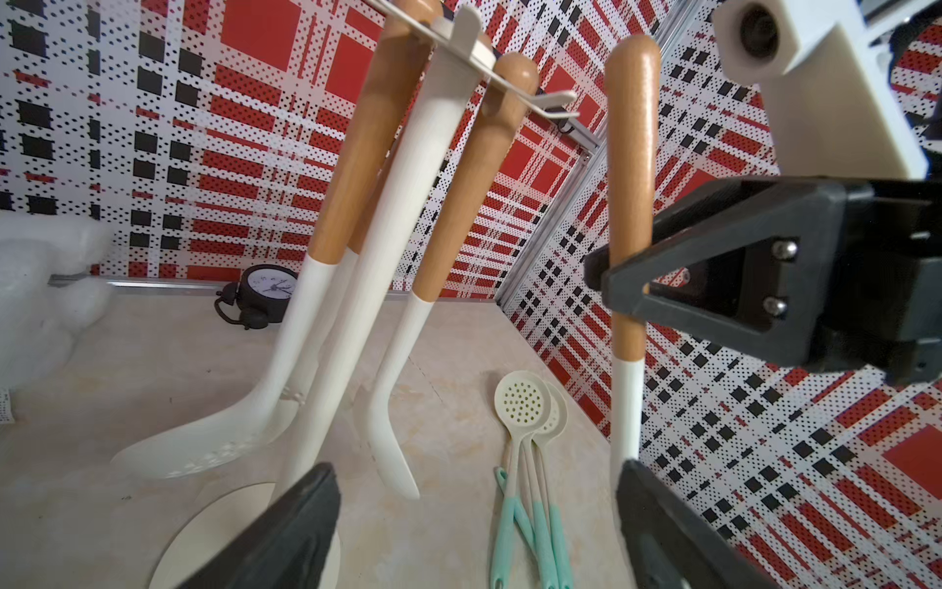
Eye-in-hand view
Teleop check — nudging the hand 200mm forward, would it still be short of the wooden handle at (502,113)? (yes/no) No.
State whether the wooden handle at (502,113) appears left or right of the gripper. Right.
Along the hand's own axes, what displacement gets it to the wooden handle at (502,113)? Right by 12mm, up by 87mm, forward by 108mm.
